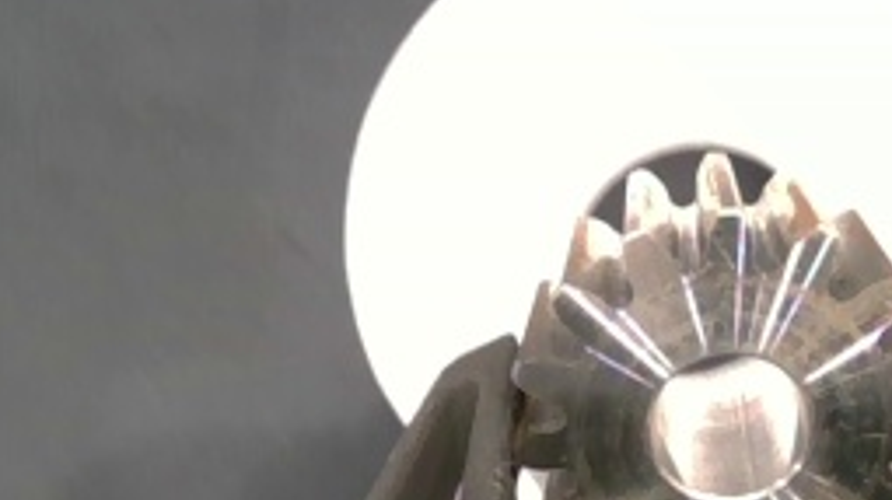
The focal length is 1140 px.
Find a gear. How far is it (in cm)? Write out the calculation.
Pixel: (729, 358)
Edges: (528, 323), (890, 444)
Span in pixels = √((890 − 528)² + (444 − 323)²) = 382 px
Actual span ≈ 3.7 cm
Depth = focal length × actual span / span in pixels = 1140 × 3.7 / 382 = 11.0 cm
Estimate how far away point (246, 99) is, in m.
0.241
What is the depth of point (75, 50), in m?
0.242
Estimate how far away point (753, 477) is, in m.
0.110
